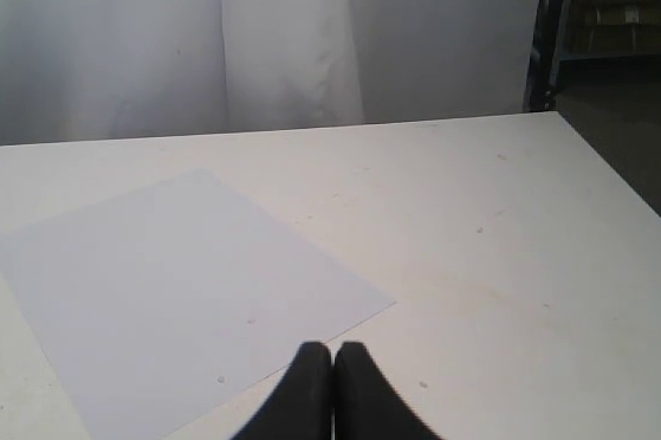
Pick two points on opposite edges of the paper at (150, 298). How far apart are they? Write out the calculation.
Actual size ≈ 20.6 cm
Edge pixels: (47, 356), (283, 225)
Apparent size = √((283 - 47)² + (356 - 225)²) = 270 px
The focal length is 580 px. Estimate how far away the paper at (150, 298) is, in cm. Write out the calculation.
Distance = focal length × actual size / apparent size = 580 × 20.6 / 270 = 44.3 cm
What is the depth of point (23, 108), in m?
0.72
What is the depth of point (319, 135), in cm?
65.5
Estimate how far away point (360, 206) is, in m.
0.52
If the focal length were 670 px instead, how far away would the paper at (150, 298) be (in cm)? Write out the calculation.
Distance = focal length × actual size / apparent size = 670 × 20.6 / 270 = 51.1 cm
